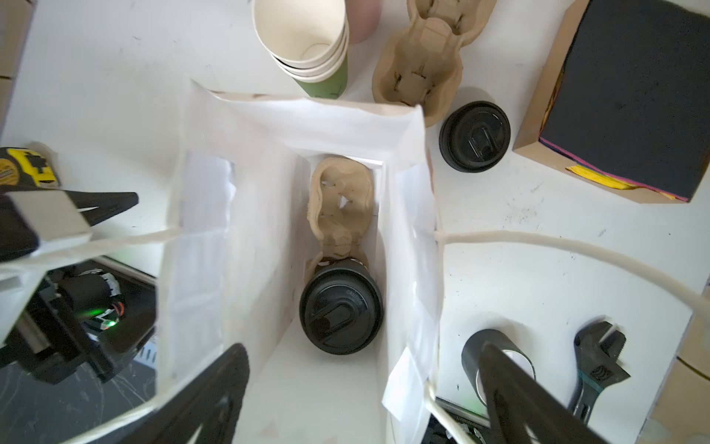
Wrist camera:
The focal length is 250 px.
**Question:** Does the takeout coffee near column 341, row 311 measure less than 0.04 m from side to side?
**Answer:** No.

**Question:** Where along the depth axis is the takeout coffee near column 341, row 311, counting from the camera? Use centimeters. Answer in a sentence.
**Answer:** Seen from the camera, the takeout coffee near column 341, row 311 lies at a depth of 25.3 cm.

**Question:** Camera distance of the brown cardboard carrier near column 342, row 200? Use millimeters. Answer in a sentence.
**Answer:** The depth of the brown cardboard carrier near column 342, row 200 is 327 mm.

